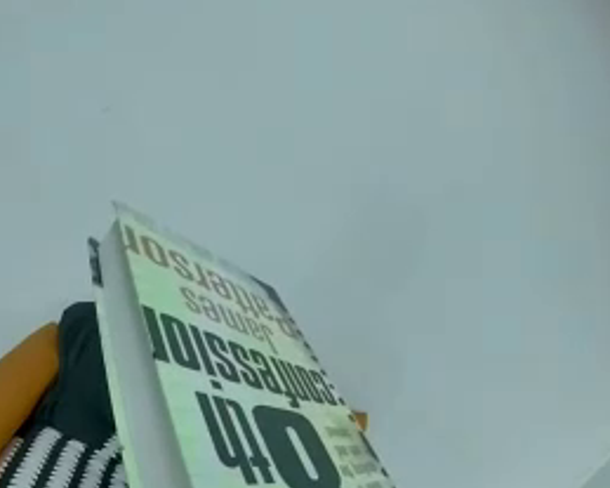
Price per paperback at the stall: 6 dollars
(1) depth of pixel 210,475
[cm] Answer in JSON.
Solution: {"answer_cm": 9.7}
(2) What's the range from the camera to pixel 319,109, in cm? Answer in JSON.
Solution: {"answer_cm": 48.1}
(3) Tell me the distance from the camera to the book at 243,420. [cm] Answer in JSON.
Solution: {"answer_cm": 12.5}
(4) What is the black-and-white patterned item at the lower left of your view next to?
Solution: The book
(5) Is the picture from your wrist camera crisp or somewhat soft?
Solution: It is somewhat soft and low in detail, though the large lettering can still be made out.
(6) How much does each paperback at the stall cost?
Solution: 6 dollars
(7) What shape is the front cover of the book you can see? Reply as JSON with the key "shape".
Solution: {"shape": "rectangular"}
